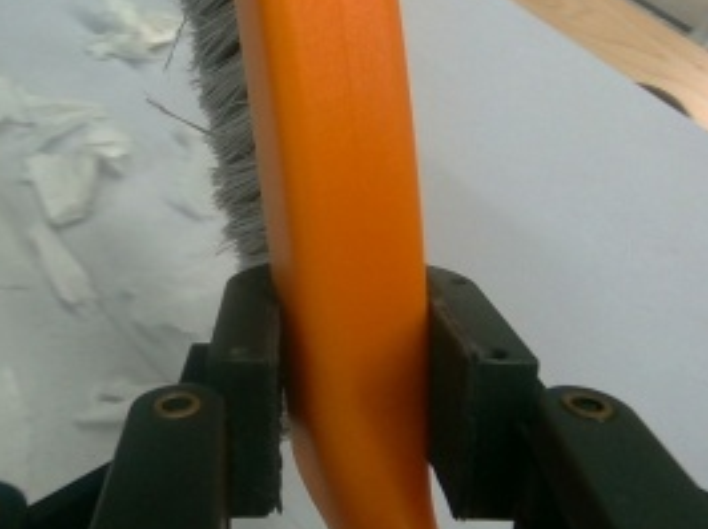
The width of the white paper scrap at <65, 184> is 2.5 cm.
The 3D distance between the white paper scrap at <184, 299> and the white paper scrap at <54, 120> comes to 11.0 cm.
